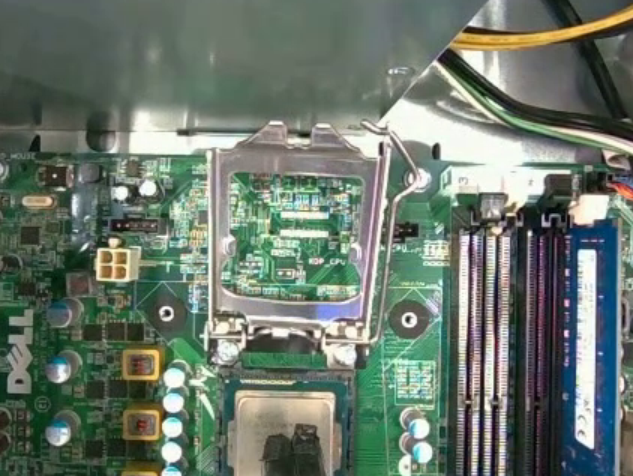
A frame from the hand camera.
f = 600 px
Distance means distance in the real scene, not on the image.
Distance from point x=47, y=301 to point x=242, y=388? Approx. 67 mm
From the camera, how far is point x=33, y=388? Approx. 179 mm
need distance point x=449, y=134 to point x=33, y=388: Approx. 156 mm
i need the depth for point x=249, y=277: Approx. 184 mm
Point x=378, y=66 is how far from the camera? Approx. 117 mm
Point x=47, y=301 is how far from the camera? Approx. 179 mm
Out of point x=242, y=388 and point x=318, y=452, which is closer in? Point x=318, y=452
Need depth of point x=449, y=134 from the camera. Approx. 198 mm
